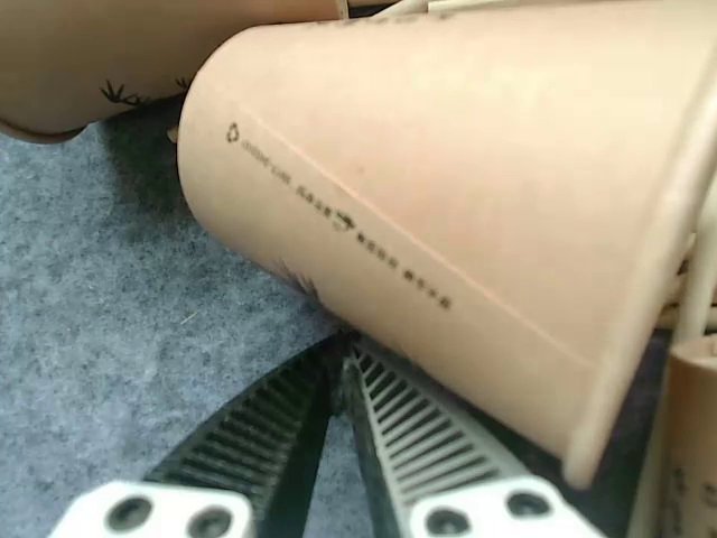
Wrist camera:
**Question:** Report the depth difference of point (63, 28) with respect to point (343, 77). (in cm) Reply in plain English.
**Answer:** 2.6 centimeters behind.

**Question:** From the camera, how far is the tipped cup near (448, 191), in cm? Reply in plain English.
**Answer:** That's 6.9 centimeters.

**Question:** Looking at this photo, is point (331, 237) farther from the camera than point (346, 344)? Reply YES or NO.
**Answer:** NO.

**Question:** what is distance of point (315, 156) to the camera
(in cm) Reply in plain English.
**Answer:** 8.2 centimeters, roughly.

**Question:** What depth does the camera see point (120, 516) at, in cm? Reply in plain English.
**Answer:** I'd say 7.4 centimeters.

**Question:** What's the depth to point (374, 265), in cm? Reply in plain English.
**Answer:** Roughly 7.9 centimeters from the viewpoint.

